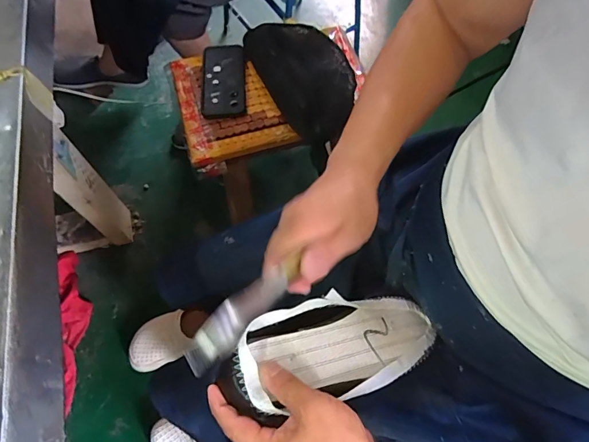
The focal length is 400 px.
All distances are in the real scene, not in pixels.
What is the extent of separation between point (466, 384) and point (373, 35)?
4.696ft

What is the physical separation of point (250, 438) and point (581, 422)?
0.284 metres

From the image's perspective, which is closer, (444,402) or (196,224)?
(444,402)

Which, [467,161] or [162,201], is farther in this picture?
[162,201]

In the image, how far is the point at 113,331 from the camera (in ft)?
3.351

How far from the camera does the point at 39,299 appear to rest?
354 mm

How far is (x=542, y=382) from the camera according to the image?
343 millimetres

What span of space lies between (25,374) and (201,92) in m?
0.564

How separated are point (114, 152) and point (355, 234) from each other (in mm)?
1139

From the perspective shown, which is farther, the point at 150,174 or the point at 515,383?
the point at 150,174

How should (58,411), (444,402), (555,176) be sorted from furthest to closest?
1. (444,402)
2. (58,411)
3. (555,176)

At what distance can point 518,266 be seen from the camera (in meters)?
0.310

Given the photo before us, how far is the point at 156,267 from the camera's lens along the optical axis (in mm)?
1103

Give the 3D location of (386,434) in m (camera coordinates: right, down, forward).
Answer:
(0.095, 0.221, 0.413)

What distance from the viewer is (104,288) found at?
1050 mm

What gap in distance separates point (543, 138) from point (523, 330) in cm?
15.1

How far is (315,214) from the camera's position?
1.092 ft

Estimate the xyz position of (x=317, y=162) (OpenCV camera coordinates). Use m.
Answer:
(0.039, -0.101, 0.685)

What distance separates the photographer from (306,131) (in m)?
0.673

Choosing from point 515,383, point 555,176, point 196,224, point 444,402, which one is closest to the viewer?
point 555,176

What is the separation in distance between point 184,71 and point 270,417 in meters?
0.659

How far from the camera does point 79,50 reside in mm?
1392

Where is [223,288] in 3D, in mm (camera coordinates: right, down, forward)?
(-94, 89, 526)
